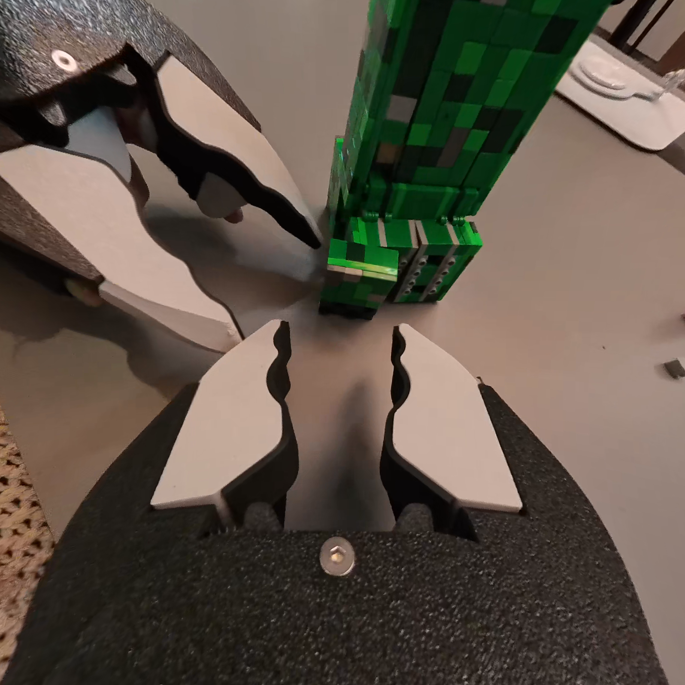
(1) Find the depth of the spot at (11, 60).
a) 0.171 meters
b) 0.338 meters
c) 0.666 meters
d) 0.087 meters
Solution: d)
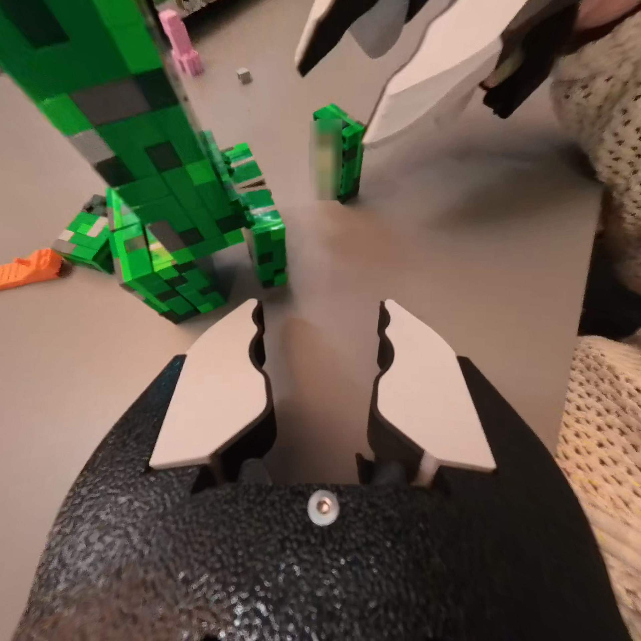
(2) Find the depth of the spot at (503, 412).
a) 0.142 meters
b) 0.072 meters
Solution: b)
